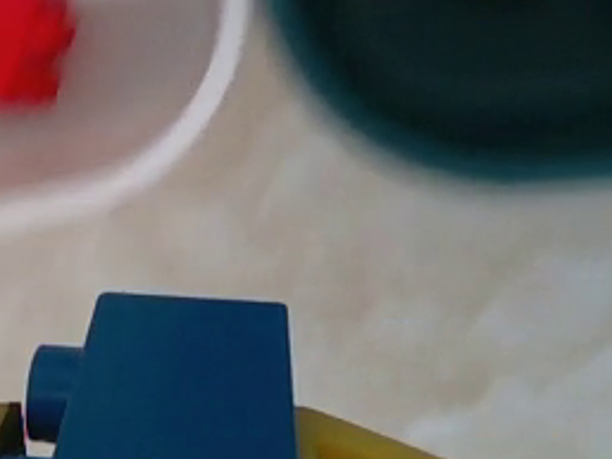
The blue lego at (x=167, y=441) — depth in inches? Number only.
3.0
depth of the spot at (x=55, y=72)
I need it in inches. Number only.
10.0
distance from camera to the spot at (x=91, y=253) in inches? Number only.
10.8
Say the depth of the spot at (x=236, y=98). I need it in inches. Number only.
10.4
